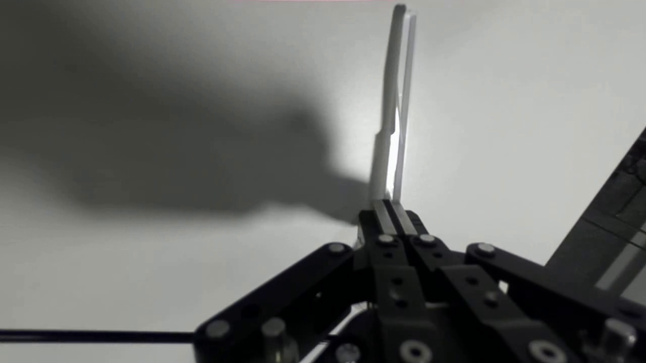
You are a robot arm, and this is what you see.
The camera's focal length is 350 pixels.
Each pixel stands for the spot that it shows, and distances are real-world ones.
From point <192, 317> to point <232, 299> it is 2.0 centimeters.
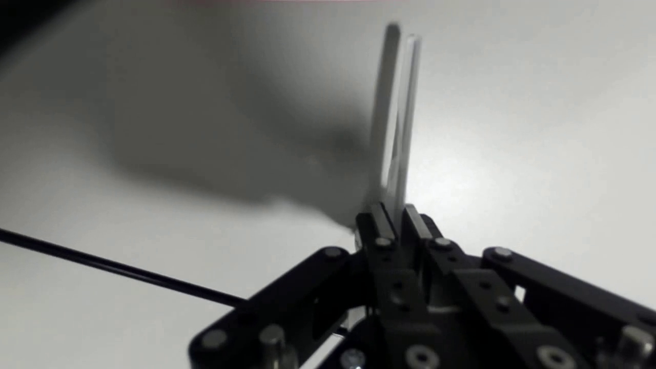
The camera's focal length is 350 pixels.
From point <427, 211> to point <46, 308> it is 19.3 centimeters.
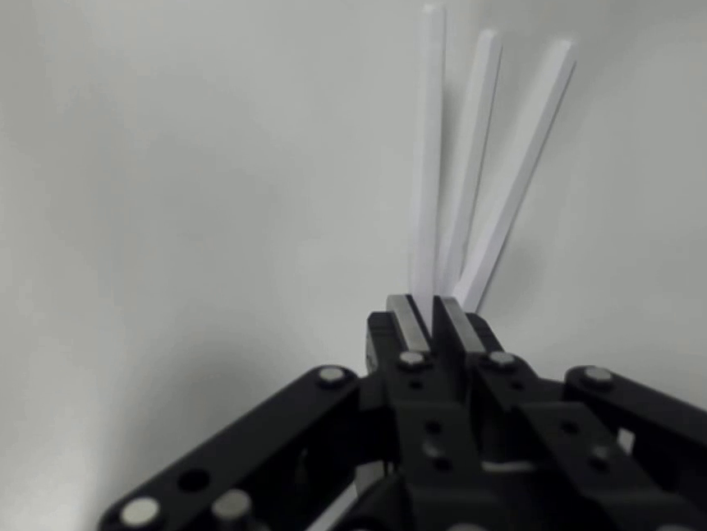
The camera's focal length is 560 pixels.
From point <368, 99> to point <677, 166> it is 10.6 centimeters.
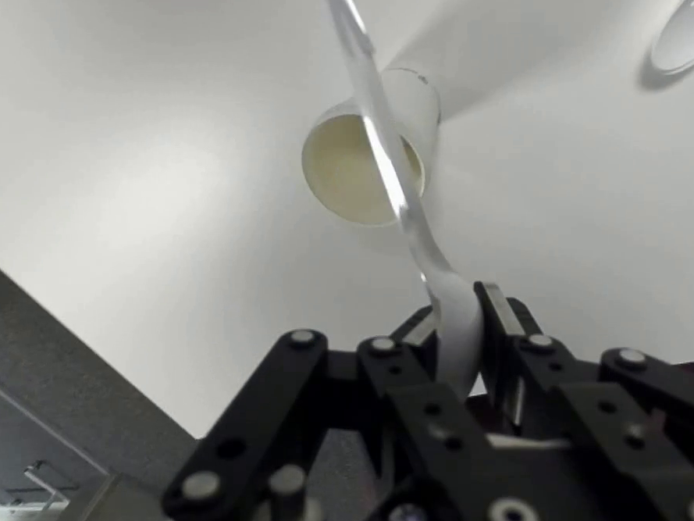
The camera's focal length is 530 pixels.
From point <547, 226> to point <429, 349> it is 30.7 centimeters.
